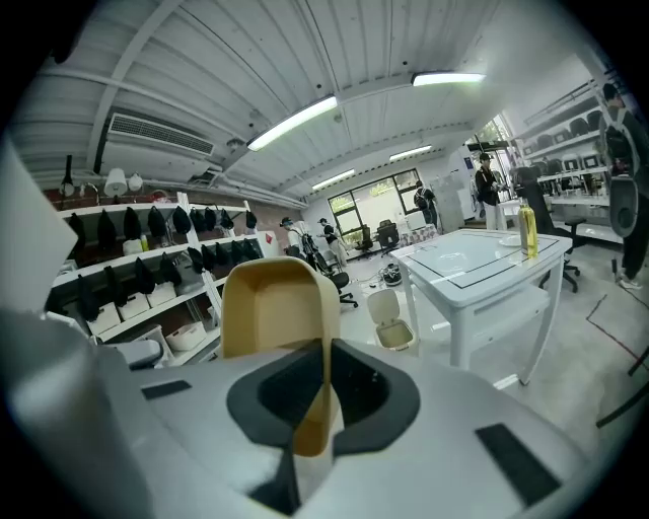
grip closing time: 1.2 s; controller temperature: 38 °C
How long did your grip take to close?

My grip took 1.2 s to close.

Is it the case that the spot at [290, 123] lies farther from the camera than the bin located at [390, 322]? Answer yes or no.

Yes

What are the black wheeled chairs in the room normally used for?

They are normally used for sitting on while working.

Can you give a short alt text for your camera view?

Gripper holding a tan container in a busy workshop

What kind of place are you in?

An indoor workshop or lab

